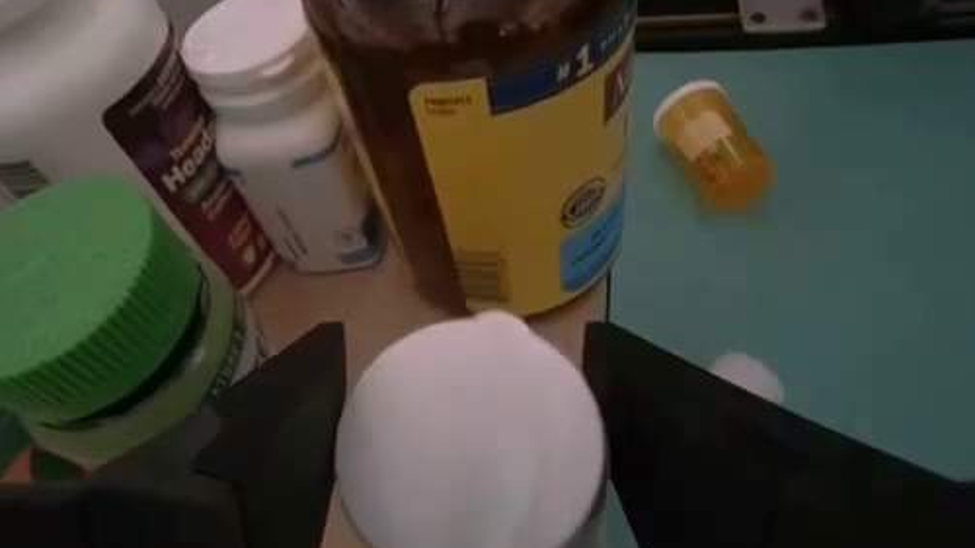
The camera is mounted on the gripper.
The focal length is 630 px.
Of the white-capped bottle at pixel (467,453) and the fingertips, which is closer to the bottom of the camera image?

The white-capped bottle at pixel (467,453) is closer to the bottom edge than the fingertips.

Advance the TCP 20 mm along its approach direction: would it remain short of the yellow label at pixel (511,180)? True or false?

true

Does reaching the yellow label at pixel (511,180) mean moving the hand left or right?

Right, no doubt.

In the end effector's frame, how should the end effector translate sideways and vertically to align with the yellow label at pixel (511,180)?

It's 12 mm right and 21 mm up.

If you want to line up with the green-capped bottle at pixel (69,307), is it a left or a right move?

Left.

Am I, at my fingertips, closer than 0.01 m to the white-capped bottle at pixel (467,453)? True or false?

false

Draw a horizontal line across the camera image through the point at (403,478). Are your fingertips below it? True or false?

False.

